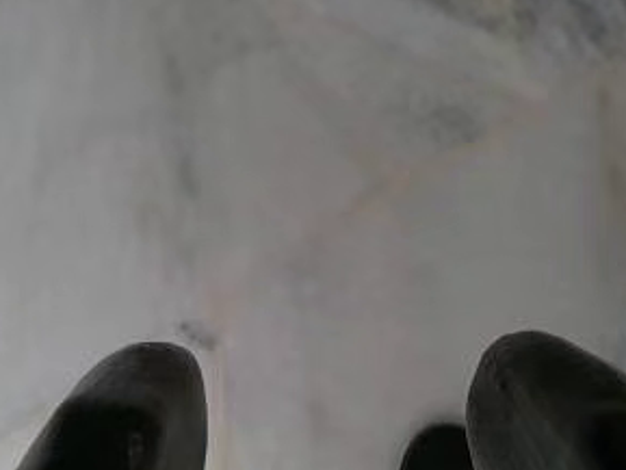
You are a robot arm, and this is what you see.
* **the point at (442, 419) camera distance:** 65.6 centimeters.
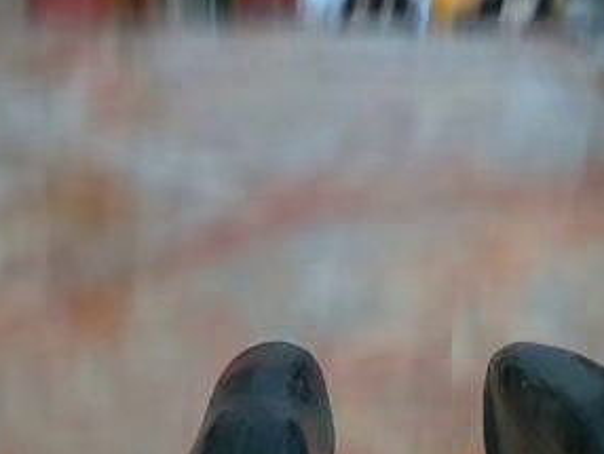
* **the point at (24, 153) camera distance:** 47.3 centimeters.
